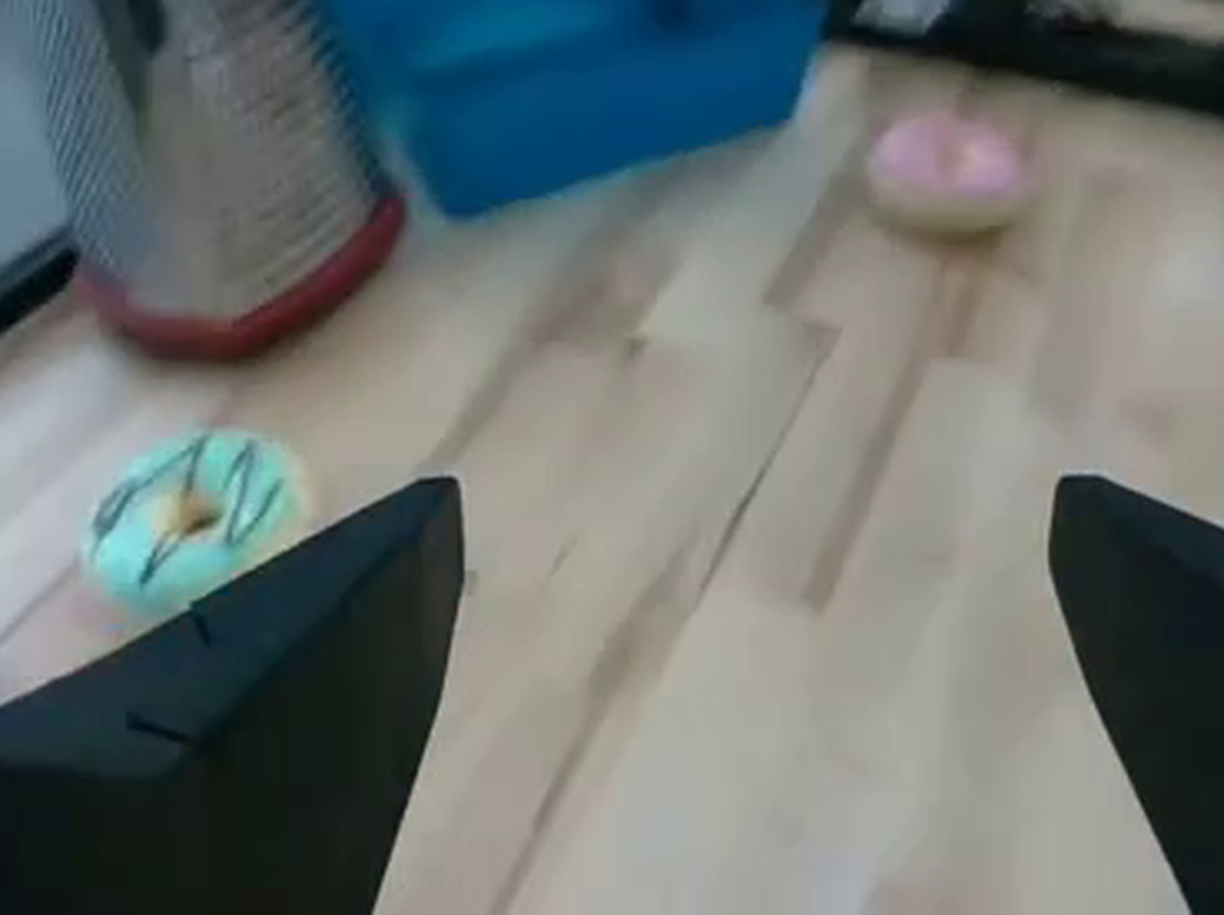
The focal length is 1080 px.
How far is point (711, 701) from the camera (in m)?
0.368
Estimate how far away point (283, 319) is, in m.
0.487
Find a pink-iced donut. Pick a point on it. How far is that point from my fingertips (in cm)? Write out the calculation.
Where the fingertips would meet: pixel (765, 516), depth: about 11.0 cm
Pink-iced donut: pixel (947, 170), depth: about 56.7 cm
Forward = object depth - fingertip depth = 56.7 - 11.0 = 45.7 cm
Right of the fingertips: about 13.8 cm
Down from the fingertips: about -10.2 cm
Straight-line distance = sqrt(forward^2 + right^2 + down^2) = sqrt(45.7^2 + 13.8^2 + (-10.2)^2) = 48.8 cm
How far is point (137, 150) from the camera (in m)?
0.425
